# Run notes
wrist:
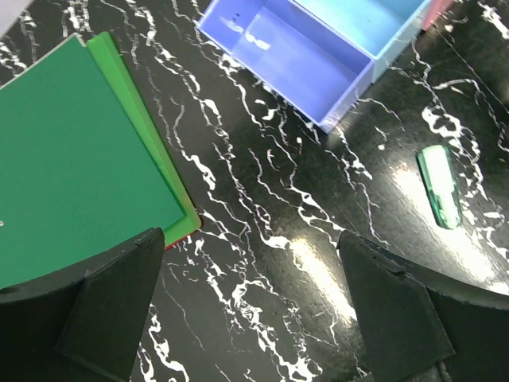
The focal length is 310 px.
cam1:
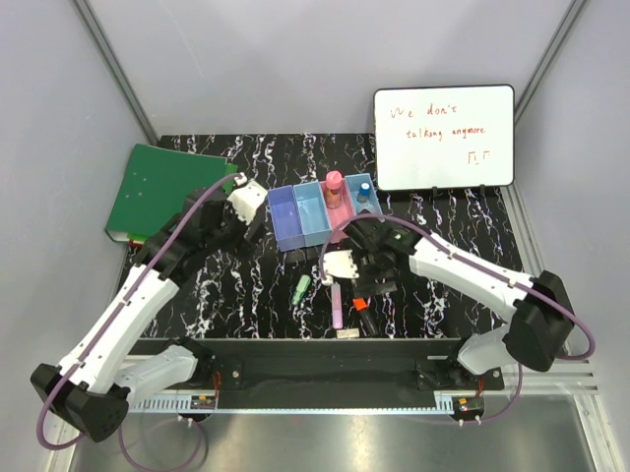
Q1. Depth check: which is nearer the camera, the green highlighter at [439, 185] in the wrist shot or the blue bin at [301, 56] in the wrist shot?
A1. The green highlighter

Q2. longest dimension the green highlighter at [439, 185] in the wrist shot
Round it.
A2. About 9cm

